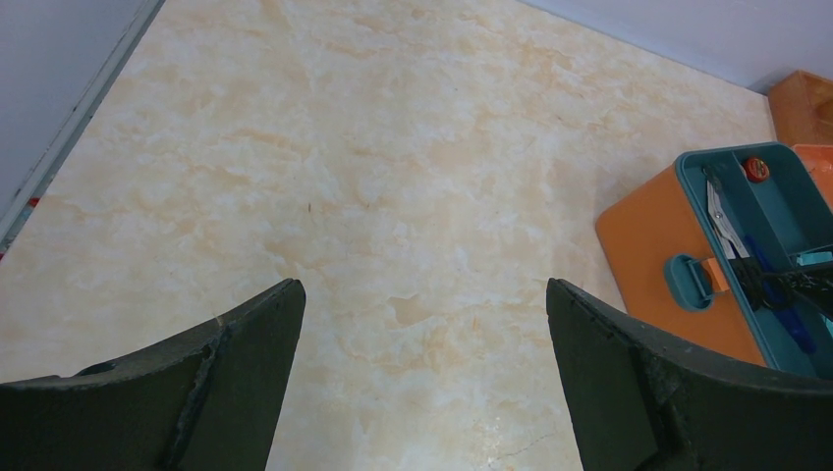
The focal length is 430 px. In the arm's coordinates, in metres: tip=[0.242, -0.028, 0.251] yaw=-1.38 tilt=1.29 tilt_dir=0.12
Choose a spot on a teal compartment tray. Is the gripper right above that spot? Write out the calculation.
Teal compartment tray: pixel (794, 231)
Spot straight below the gripper: (358, 366)
Error right in the image ≈ 0.405 m
Error up in the image ≈ 0.128 m
Image right, in the arm's axes = (cos(yaw), sin(yaw)) = (cos(-1.38), sin(-1.38)) = (0.190, -0.982)
Image up, in the arm's axes = (-sin(yaw), cos(yaw)) = (0.982, 0.190)
Move = error right × image right + error up × image up = 0.405 × (0.190, -0.982) + 0.128 × (0.982, 0.190) = (0.203, -0.373) m
Target = tip + move = (0.242, -0.028) + (0.203, -0.373) = (0.445, -0.401) m
Distance to move = √(0.203² + (-0.373)²) = 0.425 m
Lined up (within 0.02 m)? 0.425 ≥ 0.02, so no
